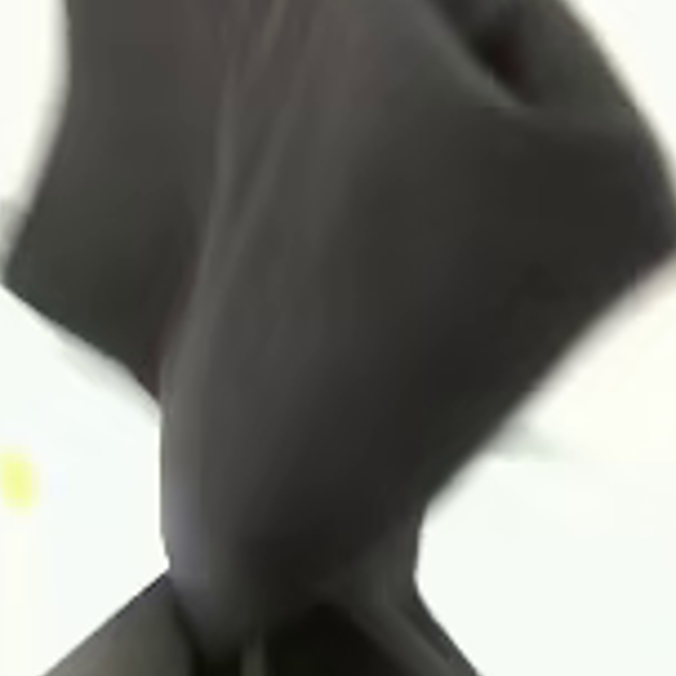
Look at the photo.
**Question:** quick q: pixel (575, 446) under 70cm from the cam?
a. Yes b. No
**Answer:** a.

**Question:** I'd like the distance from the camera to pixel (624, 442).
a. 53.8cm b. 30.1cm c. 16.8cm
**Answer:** b.

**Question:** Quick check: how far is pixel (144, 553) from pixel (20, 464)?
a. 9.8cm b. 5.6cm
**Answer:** a.

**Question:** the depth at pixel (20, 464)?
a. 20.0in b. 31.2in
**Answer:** a.

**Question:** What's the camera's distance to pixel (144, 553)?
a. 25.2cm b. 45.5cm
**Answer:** b.

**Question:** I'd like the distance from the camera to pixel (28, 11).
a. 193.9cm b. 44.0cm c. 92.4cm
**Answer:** b.

